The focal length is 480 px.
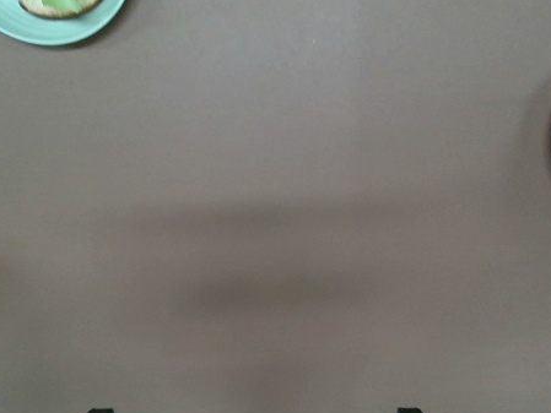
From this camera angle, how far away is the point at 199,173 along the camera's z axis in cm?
56.9

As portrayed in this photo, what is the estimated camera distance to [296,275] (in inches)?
23.50

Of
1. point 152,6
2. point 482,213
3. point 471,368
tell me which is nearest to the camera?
point 152,6

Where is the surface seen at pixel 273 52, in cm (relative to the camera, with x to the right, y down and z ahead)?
(-0.2, -17.1, 54.1)

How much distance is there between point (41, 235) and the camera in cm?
58.6

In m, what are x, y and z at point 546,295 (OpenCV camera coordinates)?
(0.356, 0.117, 0.604)

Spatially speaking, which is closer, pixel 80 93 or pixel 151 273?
pixel 80 93

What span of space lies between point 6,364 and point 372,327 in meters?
0.49

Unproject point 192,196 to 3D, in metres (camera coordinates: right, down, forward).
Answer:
(-0.100, -0.011, 0.575)

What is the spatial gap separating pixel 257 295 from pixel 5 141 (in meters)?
0.35

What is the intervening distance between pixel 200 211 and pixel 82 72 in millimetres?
202

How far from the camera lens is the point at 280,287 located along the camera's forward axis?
600mm

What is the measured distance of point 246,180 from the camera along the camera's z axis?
22.48 inches

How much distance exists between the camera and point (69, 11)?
1.621ft

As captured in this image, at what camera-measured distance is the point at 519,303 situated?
0.61 m

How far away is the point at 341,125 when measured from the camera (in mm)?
558

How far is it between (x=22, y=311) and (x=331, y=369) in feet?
1.35

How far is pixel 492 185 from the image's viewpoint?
57.4 centimetres

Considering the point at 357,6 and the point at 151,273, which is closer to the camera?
the point at 357,6

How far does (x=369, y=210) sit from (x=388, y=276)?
0.298 ft

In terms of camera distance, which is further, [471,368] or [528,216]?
[471,368]

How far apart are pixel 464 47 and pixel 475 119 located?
8.2cm

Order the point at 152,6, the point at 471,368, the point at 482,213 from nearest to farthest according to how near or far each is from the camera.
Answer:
the point at 152,6, the point at 482,213, the point at 471,368
